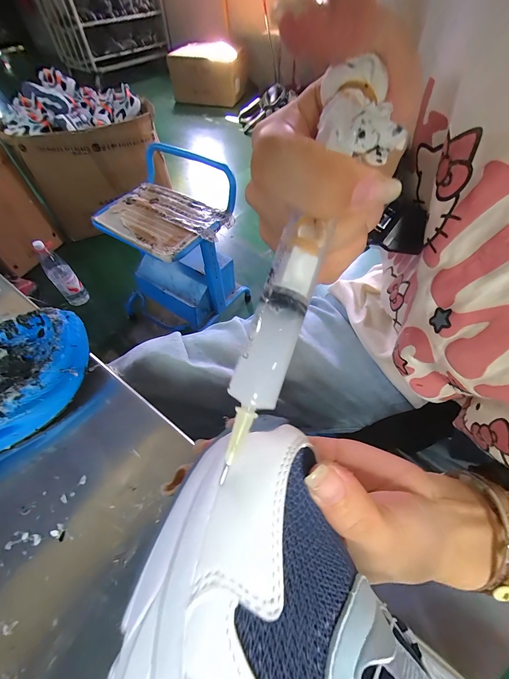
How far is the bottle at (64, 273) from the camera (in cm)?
119.1
